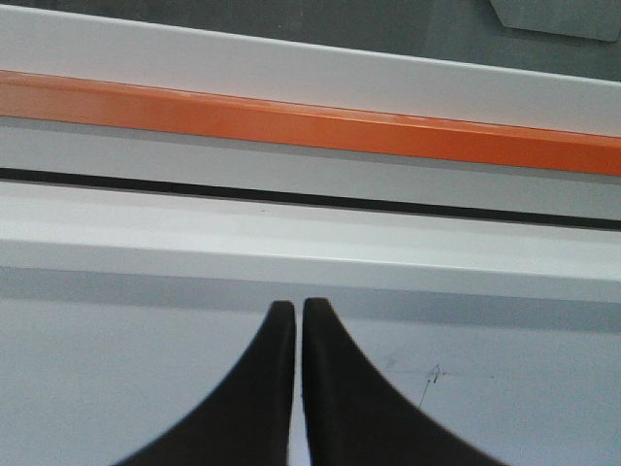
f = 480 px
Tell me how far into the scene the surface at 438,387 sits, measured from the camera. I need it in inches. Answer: about 14.3 inches
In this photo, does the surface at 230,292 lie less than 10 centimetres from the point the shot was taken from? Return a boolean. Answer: false
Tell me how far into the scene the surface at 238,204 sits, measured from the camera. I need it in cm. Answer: about 32.5 centimetres
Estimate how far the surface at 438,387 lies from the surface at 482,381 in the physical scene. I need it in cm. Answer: about 3.5 centimetres
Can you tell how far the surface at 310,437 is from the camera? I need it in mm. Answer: about 100 millimetres
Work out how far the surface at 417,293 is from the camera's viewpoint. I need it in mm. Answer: about 324 millimetres
